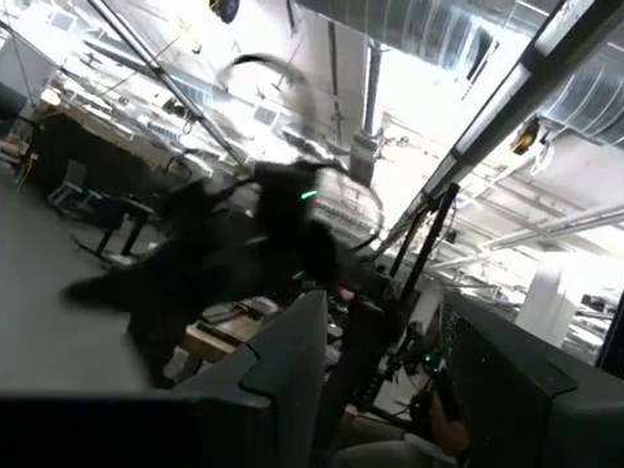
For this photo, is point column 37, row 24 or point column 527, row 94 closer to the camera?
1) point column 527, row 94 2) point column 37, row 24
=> 1
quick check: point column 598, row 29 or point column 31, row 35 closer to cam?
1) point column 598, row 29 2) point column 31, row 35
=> 1
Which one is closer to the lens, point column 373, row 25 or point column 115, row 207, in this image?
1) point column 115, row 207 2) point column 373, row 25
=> 2
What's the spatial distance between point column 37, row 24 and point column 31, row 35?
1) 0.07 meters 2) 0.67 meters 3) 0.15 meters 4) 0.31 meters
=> 3
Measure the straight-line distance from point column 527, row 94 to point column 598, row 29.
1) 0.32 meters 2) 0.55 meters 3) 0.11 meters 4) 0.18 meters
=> 2
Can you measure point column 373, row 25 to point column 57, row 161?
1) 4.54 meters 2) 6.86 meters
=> 1
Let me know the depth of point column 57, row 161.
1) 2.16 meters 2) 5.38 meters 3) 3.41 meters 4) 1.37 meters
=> 2
